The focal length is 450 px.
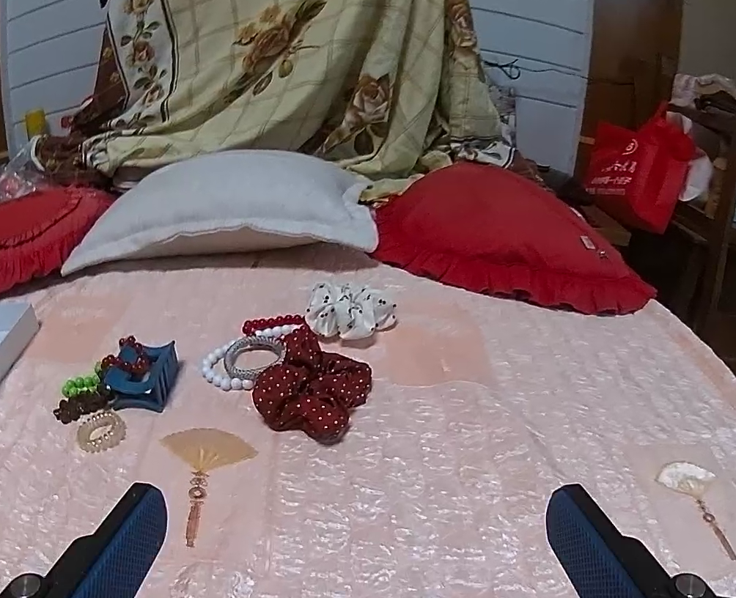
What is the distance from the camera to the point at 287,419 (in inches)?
12.61

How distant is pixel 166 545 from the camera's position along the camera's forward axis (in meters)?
0.23

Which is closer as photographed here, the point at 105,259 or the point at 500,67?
the point at 105,259

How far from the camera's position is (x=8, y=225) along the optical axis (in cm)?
53.1

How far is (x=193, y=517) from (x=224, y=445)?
6.8cm

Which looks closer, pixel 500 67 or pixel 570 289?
pixel 570 289

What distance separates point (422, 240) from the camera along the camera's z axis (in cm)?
60.3

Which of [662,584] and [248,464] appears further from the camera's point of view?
[248,464]

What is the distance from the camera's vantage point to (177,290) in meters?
0.51

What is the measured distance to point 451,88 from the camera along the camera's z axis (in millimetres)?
1012

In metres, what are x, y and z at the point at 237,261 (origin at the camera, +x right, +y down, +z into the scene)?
(-0.174, -0.052, 0.587)

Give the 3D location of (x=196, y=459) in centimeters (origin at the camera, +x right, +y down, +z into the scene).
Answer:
(-12.4, 11.3, 29.4)

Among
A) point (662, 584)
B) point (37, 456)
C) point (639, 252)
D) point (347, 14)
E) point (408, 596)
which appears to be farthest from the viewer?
point (639, 252)

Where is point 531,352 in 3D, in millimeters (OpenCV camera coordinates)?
(167, 51, 436)

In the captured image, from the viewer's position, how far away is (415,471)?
29.8cm

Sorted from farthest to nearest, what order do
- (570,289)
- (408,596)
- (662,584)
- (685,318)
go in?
1. (685,318)
2. (570,289)
3. (408,596)
4. (662,584)

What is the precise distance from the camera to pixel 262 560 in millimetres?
228

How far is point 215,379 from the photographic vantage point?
36.5cm

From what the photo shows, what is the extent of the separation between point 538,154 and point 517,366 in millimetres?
1061

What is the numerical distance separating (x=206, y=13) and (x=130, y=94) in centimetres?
28.8

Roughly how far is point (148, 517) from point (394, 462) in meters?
0.24

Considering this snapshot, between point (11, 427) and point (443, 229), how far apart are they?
54.7 cm

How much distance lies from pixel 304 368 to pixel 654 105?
1352 mm
